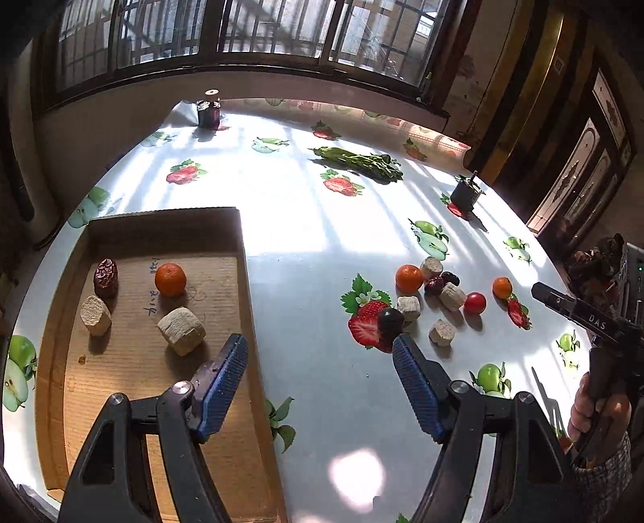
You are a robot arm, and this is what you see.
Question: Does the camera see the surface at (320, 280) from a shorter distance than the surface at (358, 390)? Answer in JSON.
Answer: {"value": false}

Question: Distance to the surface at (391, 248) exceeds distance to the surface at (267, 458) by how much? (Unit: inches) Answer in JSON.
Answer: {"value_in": 7.3}

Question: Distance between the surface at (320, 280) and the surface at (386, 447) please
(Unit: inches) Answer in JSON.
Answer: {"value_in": 6.8}

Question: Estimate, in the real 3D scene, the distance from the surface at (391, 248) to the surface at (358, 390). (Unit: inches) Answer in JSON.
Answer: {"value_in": 7.4}

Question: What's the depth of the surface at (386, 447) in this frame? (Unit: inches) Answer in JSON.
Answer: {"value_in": 6.2}

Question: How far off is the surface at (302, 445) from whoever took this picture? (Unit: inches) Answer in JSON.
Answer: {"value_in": 5.9}

